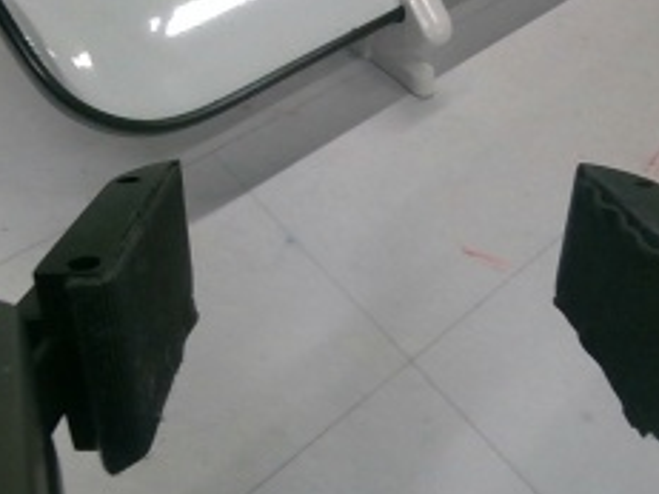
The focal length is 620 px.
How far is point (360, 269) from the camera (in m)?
0.180
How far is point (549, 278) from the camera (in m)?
0.185
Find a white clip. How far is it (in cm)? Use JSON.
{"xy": [395, 47], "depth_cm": 21.3}
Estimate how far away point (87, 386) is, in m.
0.081
